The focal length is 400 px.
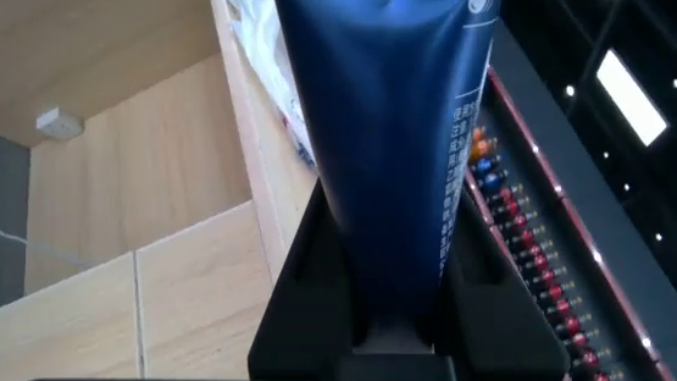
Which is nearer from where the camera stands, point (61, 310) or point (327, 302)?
point (327, 302)

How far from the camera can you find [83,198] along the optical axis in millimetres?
1200

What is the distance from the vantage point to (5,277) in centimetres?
102.8

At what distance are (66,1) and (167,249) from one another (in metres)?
0.839

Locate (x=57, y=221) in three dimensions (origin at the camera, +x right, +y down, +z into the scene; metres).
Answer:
(-0.814, 0.090, 1.204)

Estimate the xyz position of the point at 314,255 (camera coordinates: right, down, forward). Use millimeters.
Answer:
(-5, 14, 87)

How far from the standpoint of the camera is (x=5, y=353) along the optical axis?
0.419 metres

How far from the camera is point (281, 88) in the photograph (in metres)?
0.465

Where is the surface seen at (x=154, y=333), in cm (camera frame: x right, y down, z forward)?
(-15.8, 12.4, 35.6)

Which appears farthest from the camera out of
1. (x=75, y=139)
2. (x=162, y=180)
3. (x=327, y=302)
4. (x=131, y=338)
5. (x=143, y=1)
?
(x=75, y=139)

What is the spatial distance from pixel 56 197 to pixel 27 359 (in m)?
1.003

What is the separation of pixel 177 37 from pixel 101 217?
0.538m

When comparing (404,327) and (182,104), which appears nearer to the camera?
(404,327)

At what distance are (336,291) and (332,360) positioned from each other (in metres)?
0.015

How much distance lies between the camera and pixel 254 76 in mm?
434

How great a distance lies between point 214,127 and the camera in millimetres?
1103

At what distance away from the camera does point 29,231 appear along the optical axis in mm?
1126

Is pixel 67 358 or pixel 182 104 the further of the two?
pixel 182 104

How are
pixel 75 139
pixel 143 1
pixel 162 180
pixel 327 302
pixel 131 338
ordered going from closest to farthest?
pixel 327 302, pixel 131 338, pixel 143 1, pixel 162 180, pixel 75 139

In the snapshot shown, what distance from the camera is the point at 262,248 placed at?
0.343 metres

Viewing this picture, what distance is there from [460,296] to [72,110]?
1348 mm

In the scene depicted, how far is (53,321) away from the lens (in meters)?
0.408

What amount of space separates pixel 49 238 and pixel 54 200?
12.4cm
